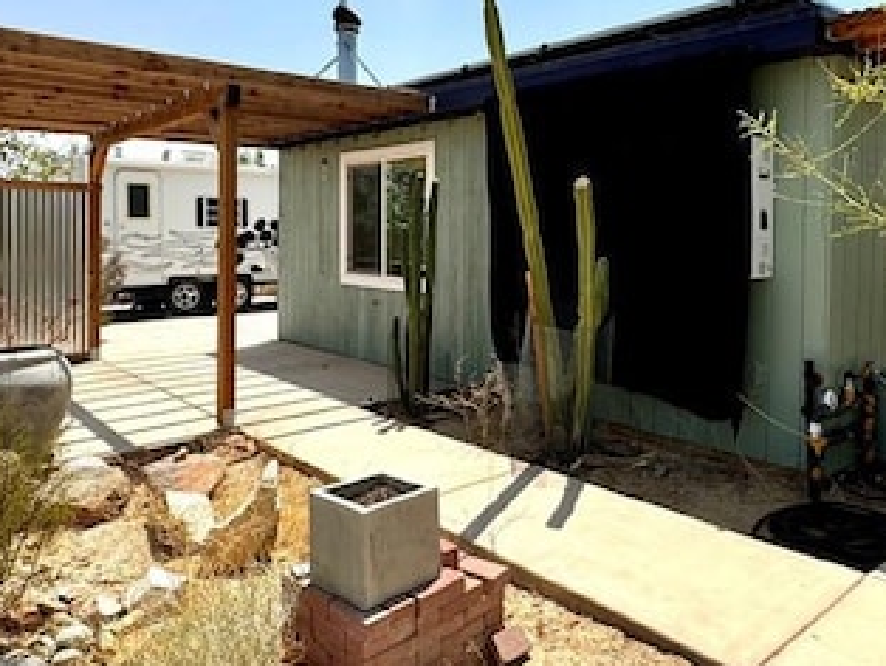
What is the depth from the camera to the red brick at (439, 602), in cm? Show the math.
Edge pixels: (417, 623), (463, 580)
True span across the line of sight ~ 20.3 cm
Span in pixels = sqrt((463 - 417)**2 + (623 - 580)**2) = 63 px
Focal length ~ 700 px
Depth = focal length * true span / span in pixels = 700 * 20.3 / 63 = 225.6 cm
